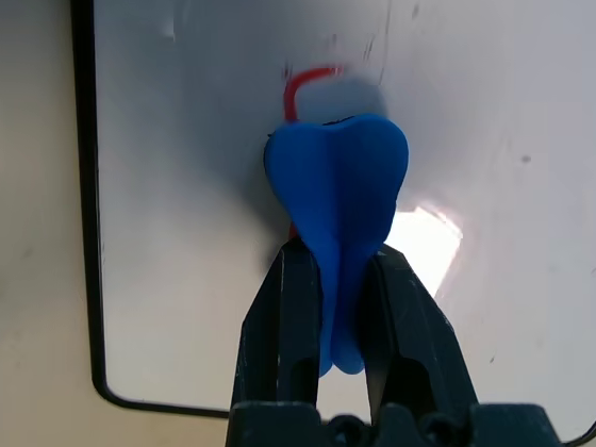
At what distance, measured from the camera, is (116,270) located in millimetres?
137

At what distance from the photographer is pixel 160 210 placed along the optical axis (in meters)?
0.13

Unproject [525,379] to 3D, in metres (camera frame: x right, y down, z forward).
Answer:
(0.094, 0.065, 0.172)

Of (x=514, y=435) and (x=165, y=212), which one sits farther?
(x=165, y=212)

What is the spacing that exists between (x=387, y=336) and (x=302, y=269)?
26 mm

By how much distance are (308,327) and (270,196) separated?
54 mm

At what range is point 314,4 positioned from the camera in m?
0.10

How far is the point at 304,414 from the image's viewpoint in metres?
0.06

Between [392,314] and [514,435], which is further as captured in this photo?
[392,314]

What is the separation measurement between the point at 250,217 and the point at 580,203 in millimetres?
107

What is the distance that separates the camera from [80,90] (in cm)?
10.9

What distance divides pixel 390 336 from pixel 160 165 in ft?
0.26

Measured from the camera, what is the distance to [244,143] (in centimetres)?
12.1

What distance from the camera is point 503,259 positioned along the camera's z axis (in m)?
0.14

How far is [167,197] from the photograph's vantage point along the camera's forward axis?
12.7 cm

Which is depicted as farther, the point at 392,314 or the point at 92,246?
the point at 92,246

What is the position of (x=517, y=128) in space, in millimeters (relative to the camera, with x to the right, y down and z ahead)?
(65, -28, 121)
